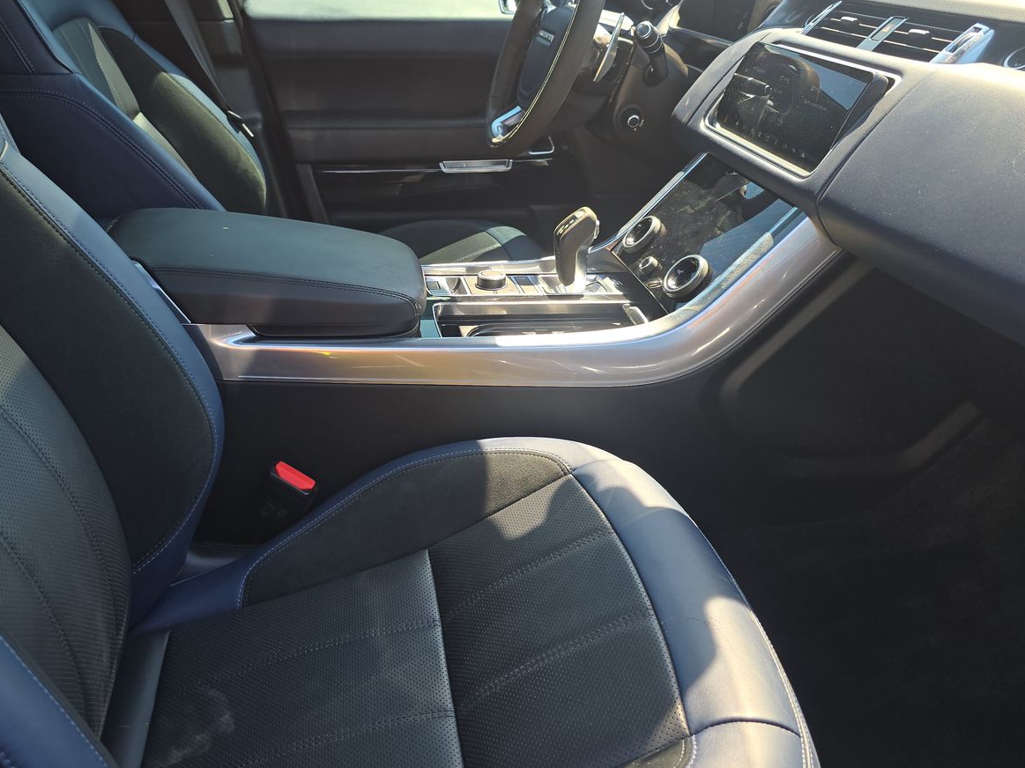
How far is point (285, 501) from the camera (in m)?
1.037
